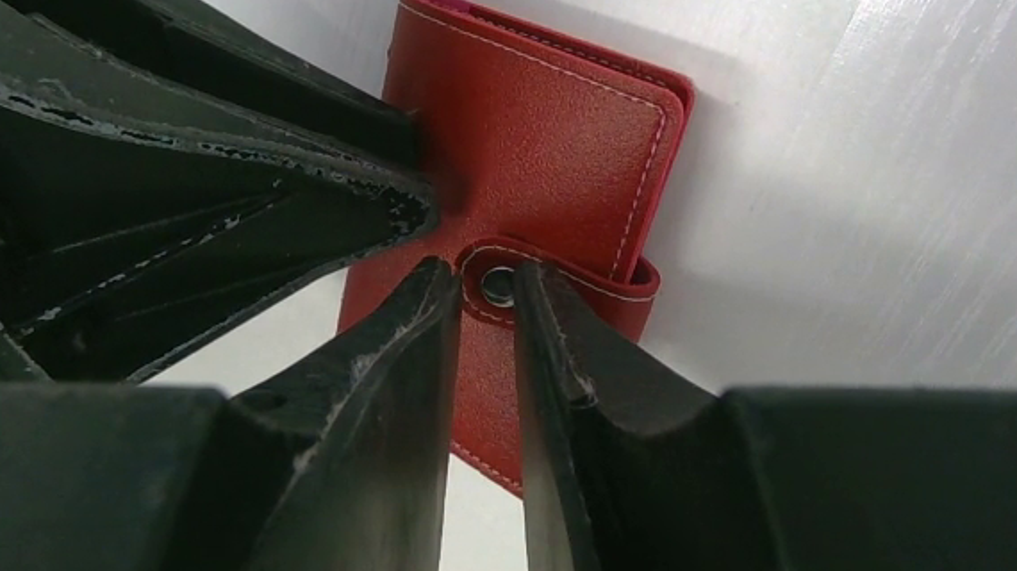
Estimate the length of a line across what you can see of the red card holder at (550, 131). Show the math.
Actual size ≈ 10.6 cm
Edge pixels: (469, 462), (550, 30)
Apparent size = √((550 − 469)² + (462 − 30)²) = 440 px
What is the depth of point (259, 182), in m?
0.127
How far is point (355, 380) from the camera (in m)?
0.080
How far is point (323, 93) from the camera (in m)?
0.151
